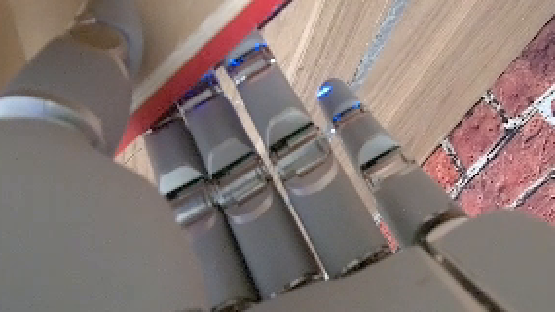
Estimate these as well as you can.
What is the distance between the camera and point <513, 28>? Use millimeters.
The camera sees point <513, 28> at a depth of 445 millimeters.
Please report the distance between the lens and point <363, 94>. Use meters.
Point <363, 94> has a depth from the camera of 0.405 meters.
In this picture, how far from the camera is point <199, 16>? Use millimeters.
From the viewpoint of this photo, point <199, 16> is 124 millimeters away.
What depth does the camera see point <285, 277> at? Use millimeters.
The range from the camera to point <285, 277> is 110 millimeters.
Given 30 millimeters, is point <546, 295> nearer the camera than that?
no
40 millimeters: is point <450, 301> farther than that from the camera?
yes
